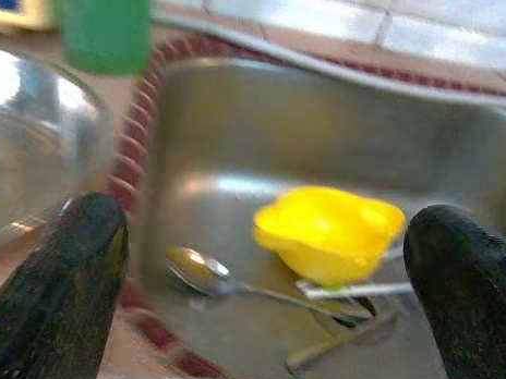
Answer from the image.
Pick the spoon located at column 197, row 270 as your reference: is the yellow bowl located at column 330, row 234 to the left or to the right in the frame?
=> Right
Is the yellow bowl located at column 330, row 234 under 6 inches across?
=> Yes
